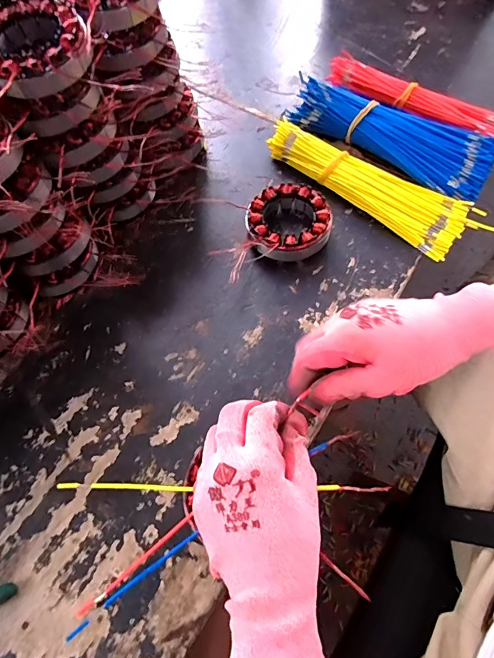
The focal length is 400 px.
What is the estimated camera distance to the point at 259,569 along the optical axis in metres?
0.234

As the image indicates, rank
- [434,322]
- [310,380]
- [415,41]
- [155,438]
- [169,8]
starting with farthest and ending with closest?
[169,8], [415,41], [155,438], [310,380], [434,322]

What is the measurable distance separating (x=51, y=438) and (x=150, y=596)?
151 mm

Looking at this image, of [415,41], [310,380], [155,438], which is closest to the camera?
[310,380]

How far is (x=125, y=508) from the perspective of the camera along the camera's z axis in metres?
0.320

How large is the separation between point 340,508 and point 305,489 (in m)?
0.642

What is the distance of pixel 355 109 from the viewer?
1.527 feet

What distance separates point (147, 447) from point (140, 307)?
14.0cm

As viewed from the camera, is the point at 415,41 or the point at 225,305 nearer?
the point at 225,305

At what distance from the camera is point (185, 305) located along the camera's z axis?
0.410 meters

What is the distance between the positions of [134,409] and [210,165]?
1.022 feet

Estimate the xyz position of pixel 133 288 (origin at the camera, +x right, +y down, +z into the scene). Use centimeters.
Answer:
(-11.8, -4.2, 41.2)

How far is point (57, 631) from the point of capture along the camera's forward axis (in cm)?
28.5

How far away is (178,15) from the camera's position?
652 millimetres

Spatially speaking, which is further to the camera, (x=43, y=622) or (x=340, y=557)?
(x=340, y=557)

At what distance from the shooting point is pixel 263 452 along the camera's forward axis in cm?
24.9

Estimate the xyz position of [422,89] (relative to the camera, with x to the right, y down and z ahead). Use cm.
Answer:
(22.2, -30.4, 50.4)

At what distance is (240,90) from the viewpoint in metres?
0.550

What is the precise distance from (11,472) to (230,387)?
198 millimetres

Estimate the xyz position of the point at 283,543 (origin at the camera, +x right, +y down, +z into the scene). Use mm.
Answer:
(21, 122, 232)

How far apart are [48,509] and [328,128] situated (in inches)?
19.51

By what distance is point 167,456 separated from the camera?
1.105 ft

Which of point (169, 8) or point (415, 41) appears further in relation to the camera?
point (169, 8)
